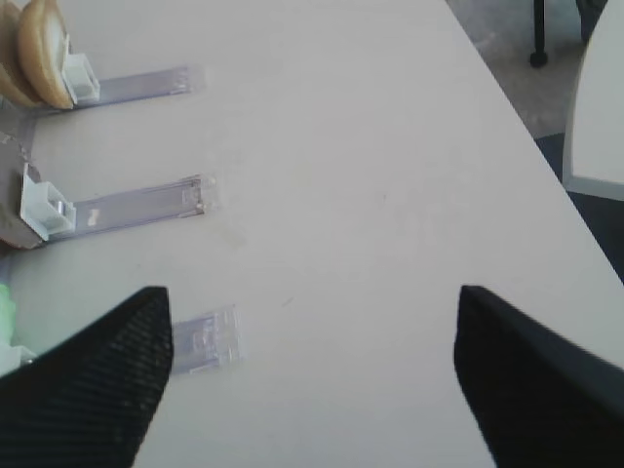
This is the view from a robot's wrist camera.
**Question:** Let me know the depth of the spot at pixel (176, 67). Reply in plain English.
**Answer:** Maybe 488 millimeters.

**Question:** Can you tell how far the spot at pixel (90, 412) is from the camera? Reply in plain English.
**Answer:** That's 82 millimeters.

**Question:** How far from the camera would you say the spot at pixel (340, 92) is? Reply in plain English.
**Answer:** Its depth is about 459 millimeters.

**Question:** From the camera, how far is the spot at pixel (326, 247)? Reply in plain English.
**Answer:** Looks like 362 millimeters.

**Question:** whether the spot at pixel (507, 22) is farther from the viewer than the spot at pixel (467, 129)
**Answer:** Yes.

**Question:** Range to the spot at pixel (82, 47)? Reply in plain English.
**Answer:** Its depth is about 512 millimeters.

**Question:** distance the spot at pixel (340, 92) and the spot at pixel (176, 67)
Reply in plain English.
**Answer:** 171 millimeters or so.

